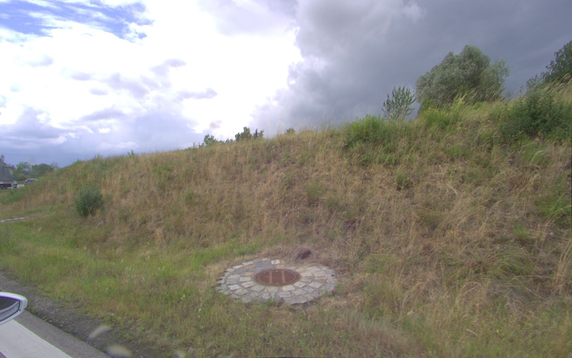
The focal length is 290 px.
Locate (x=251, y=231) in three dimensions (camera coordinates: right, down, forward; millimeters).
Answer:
(-873, 1115, 7288)

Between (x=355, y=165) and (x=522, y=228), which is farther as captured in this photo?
(x=355, y=165)

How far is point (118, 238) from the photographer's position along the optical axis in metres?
9.31

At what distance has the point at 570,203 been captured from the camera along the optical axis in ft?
16.6

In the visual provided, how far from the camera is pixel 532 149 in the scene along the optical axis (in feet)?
21.0

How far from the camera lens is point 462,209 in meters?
5.87

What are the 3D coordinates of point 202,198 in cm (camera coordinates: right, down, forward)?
(-275, 45, 959)

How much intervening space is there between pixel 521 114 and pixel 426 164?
2.66 m

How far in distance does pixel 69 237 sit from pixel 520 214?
12.3 metres

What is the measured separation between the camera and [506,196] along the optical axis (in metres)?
5.80

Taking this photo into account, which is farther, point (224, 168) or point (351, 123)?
point (224, 168)

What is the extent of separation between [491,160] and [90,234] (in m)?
11.7

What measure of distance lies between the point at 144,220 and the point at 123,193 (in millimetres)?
4012

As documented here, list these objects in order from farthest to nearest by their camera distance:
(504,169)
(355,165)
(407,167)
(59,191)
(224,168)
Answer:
(59,191) → (224,168) → (355,165) → (407,167) → (504,169)

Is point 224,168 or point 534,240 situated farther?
point 224,168

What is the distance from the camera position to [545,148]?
6.41 m

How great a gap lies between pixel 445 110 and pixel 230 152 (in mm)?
7813

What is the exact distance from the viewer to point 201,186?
10307mm

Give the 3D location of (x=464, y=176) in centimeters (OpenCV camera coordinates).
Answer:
(402, -17, 662)

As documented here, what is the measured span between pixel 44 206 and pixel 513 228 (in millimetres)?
18720

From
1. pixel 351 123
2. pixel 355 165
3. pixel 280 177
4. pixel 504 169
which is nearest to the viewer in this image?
pixel 504 169

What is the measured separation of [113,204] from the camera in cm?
1098

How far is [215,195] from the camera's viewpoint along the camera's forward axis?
944cm
